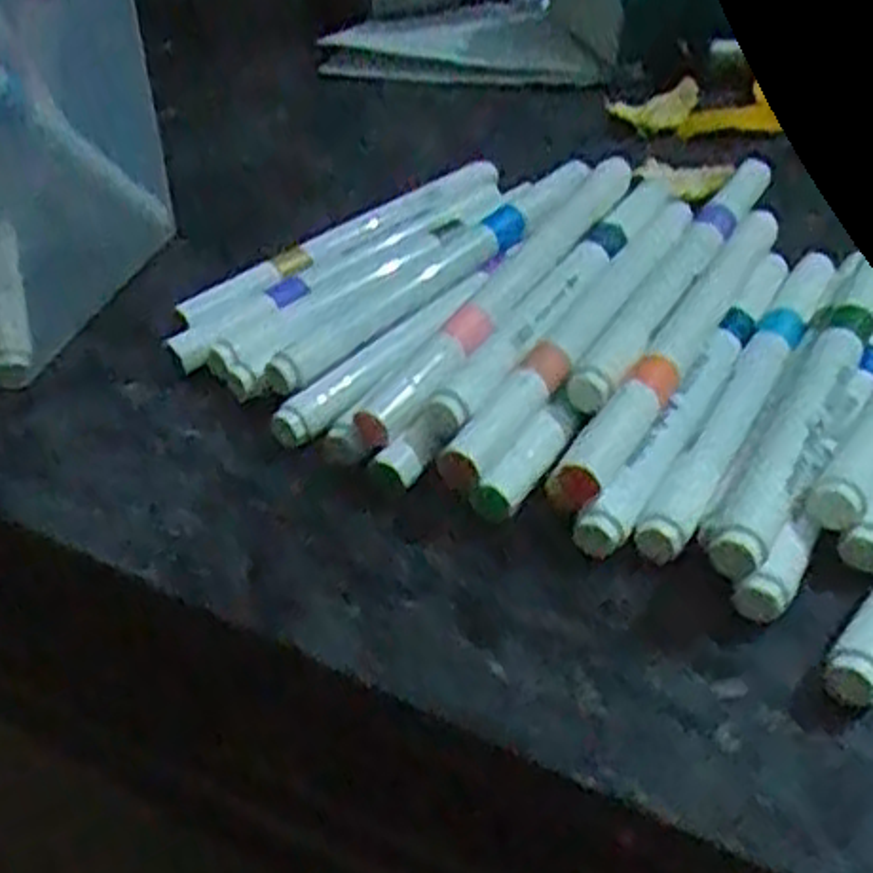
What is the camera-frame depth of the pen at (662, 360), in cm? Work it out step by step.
Opposite edges: (775, 218), (559, 508)
True size parallel to the image plane ≈ 9.5 cm
Size in the image = √((775 − 559)² + (508 − 218)²) = 362 px
Focal length ≈ 1110 px
Distance from the camera = focal length × true size / size in the image = 1110 × 9.5 / 362 = 29.1 cm
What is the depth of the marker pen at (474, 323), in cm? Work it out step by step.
Opposite edges: (628, 163), (358, 442)
True size parallel to the image plane ≈ 10.8 cm
Size in the image = √((628 − 358)² + (442 − 163)²) = 388 px
Distance from the camera = focal length × true size / size in the image = 1110 × 10.8 / 388 = 30.9 cm
